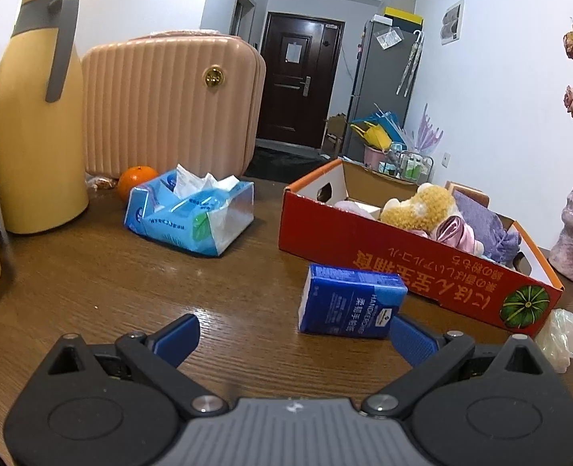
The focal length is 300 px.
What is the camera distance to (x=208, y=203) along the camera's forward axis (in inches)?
11.93

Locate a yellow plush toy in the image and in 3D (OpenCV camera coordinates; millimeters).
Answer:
(418, 208), at (157, -30, 333)

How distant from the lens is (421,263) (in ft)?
0.881

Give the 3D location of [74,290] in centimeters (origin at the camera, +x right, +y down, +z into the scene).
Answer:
(-19.3, 5.0, 21.9)

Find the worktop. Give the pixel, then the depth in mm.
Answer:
(98,280), 238 mm

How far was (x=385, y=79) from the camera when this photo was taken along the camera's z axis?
8.208 ft

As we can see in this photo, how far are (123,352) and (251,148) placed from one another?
0.451 m

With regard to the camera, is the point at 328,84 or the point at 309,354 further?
the point at 328,84

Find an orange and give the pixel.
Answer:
[137, 177]

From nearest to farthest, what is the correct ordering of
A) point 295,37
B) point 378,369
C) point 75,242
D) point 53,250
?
1. point 378,369
2. point 53,250
3. point 75,242
4. point 295,37

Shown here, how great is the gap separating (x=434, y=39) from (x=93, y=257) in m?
2.770

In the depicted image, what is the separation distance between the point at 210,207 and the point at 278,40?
183.10 inches

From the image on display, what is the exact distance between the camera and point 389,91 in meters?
2.550

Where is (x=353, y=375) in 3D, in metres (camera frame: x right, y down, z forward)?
(0.048, 0.103, 0.196)

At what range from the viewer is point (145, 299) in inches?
9.06

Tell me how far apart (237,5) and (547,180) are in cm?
364.3

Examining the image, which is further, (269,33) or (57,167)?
(269,33)

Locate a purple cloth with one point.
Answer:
(485, 225)

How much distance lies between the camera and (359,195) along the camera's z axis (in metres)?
0.499

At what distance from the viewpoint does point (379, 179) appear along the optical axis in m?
0.475

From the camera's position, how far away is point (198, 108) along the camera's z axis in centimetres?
37.0
